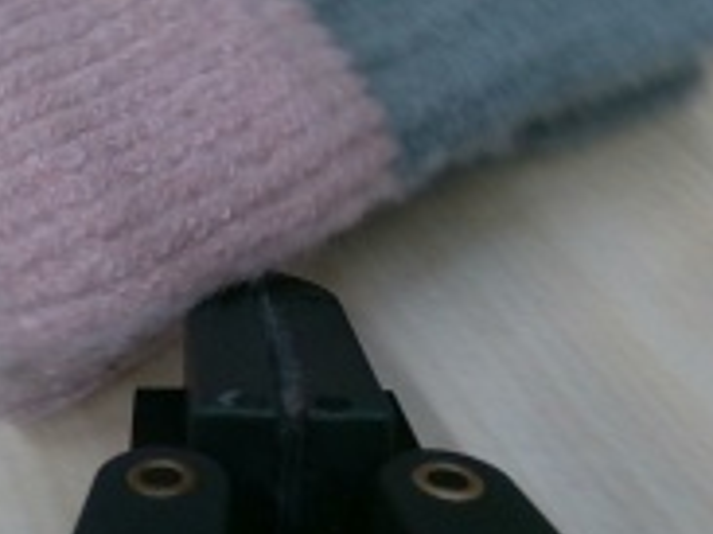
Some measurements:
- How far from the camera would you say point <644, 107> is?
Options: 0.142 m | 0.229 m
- 0.142 m
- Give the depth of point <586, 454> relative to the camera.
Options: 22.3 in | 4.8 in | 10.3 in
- 4.8 in
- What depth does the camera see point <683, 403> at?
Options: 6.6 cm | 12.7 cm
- 12.7 cm
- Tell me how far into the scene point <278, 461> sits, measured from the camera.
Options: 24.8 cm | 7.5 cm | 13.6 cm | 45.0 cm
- 7.5 cm
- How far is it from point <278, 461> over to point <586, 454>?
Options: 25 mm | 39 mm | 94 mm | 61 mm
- 61 mm
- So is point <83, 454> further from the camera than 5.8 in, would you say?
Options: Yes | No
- No
